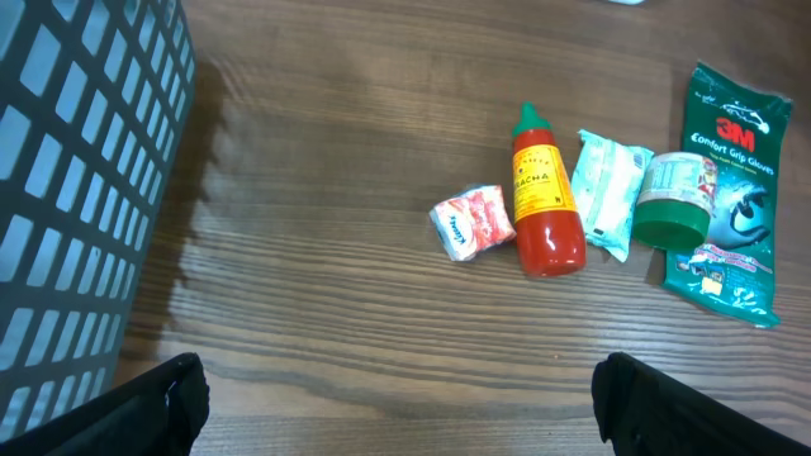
> If the gripper closed right now aiming at the bottle at 548,219, on which side of the gripper, from the camera's view, would the bottle at 548,219 be left behind, right or left? Format: JSON
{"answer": "right"}
> Which side of the gripper, right or left, faces away from the bottle at 548,219 in the camera image? Format: JSON
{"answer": "left"}
> Would the test x < width / 2 evaluate to true for the package at 612,164? Format: JSON
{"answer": "no"}
> In the camera's view, shifting the gripper which way, left or right, would widen the sideways gap to the package at 612,164? Format: JSON
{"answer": "left"}
